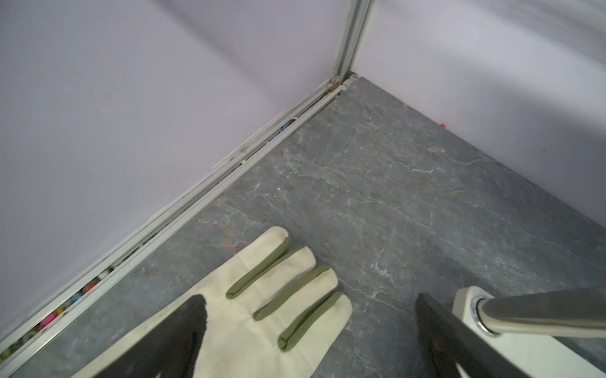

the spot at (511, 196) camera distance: 36 centimetres.
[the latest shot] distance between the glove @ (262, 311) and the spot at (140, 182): 20 centimetres.
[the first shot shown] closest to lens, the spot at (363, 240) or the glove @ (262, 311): The glove @ (262, 311).
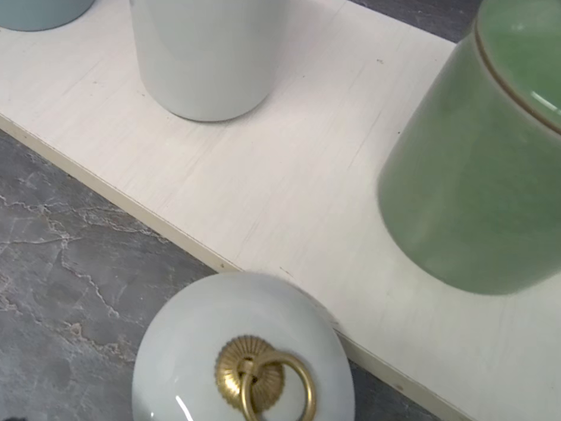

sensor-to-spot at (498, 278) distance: 18 centimetres.
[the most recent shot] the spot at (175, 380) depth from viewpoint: 12 centimetres.
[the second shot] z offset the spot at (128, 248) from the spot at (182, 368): 11 centimetres.
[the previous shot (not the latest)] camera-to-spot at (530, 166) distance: 40 centimetres.
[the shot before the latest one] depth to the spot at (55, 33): 14 centimetres.
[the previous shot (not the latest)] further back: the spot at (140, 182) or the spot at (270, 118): The spot at (270, 118).
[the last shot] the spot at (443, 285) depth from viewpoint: 19 centimetres.
